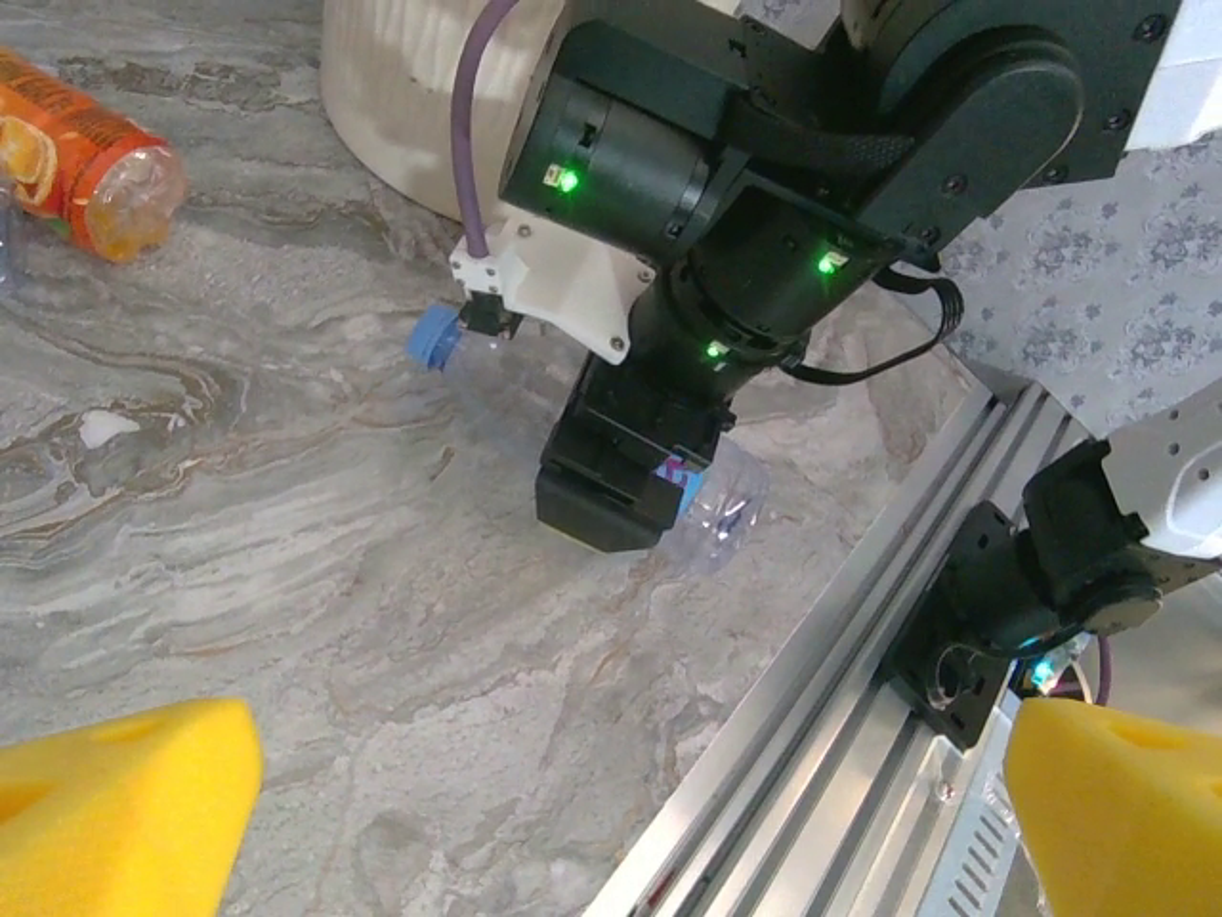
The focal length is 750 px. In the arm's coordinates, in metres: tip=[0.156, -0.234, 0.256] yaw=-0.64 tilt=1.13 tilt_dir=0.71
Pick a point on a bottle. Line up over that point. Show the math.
Bottle: at (90, 172)
Spot straight below the gripper: (355, 914)
Offset right in the picture ~ -0.176 m
Offset up in the picture ~ 0.262 m
Picture right, in the arm's axes = (cos(yaw), sin(yaw)) = (cos(-0.64), sin(-0.64)) = (0.802, -0.597)
Picture up, in the arm's axes = (-sin(yaw), cos(yaw)) = (0.597, 0.802)
Move = offset right * picture right + offset up * picture up = -0.176 * (0.802, -0.597) + 0.262 * (0.597, 0.802) = (0.015, 0.315) m
Goal = tip + move = (0.156, -0.234) + (0.015, 0.315) = (0.171, 0.081) m
Distance to move = sqrt(0.015**2 + 0.315**2) = 0.315 m
Lined up already (within 0.02 m)? 0.315 >= 0.02, so no
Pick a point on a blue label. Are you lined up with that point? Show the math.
Blue label: at (673, 472)
Spot straight below the gripper: (355, 914)
Offset right in the picture ~ 0.084 m
Offset up in the picture ~ 0.157 m
Picture right, in the arm's axes = (cos(yaw), sin(yaw)) = (cos(-0.64), sin(-0.64)) = (0.802, -0.597)
Picture up, in the arm's axes = (-sin(yaw), cos(yaw)) = (0.597, 0.802)
Move = offset right * picture right + offset up * picture up = 0.084 * (0.802, -0.597) + 0.157 * (0.597, 0.802) = (0.161, 0.076) m
Goal = tip + move = (0.156, -0.234) + (0.161, 0.076) = (0.317, -0.158) m
Distance to move = sqrt(0.161**2 + 0.076**2) = 0.178 m
Lined up (within 0.02 m)? 0.178 >= 0.02, so no
